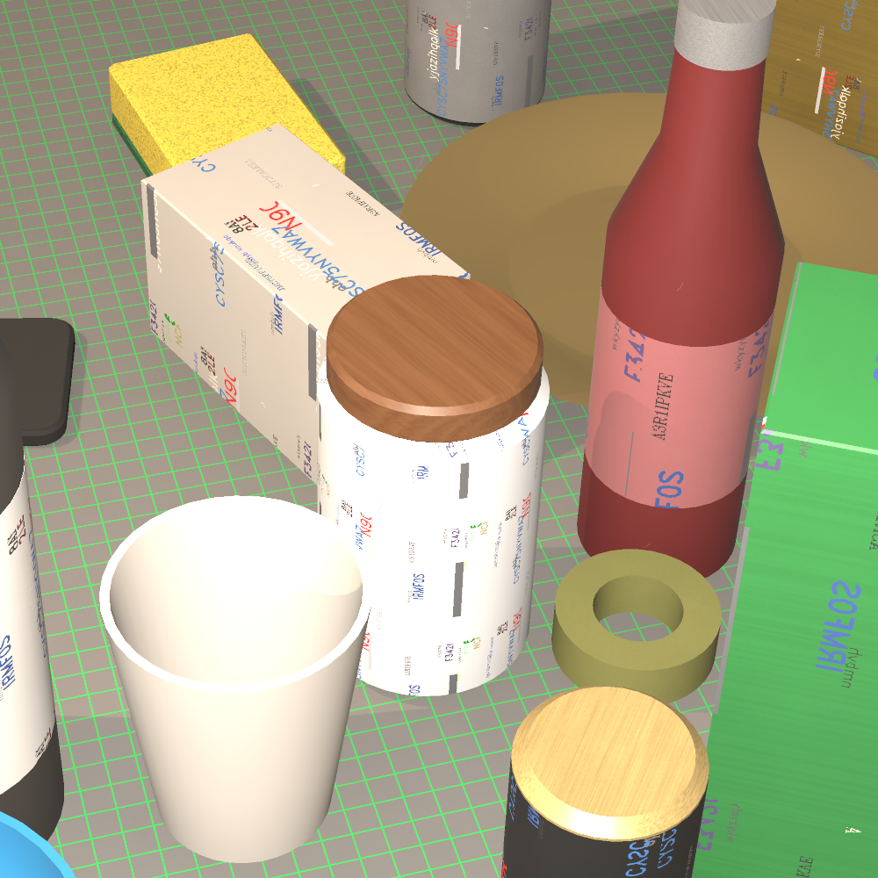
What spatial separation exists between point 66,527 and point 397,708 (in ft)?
0.496

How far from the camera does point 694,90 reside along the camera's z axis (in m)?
0.721

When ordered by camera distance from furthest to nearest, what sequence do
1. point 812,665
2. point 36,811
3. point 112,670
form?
point 112,670
point 36,811
point 812,665

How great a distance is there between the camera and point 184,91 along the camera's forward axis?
1016 millimetres

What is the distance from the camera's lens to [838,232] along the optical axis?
3.251 feet

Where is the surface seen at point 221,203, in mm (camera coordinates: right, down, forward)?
(-83, -90, 881)

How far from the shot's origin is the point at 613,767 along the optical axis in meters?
0.608

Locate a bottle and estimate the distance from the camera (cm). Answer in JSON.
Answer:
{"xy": [687, 306], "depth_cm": 75.6}

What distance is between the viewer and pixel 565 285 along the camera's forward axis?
0.968 m

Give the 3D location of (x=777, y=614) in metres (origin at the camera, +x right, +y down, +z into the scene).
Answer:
(0.092, 0.048, 0.628)

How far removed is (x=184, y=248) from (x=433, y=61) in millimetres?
205

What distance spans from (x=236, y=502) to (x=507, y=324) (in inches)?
4.10

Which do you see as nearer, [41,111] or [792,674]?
[792,674]

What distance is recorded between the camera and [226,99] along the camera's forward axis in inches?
39.87

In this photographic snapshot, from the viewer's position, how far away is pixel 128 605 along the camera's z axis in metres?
0.721

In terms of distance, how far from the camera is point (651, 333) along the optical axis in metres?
0.769

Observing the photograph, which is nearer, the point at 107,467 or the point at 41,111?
the point at 107,467

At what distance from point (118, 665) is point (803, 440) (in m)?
0.231
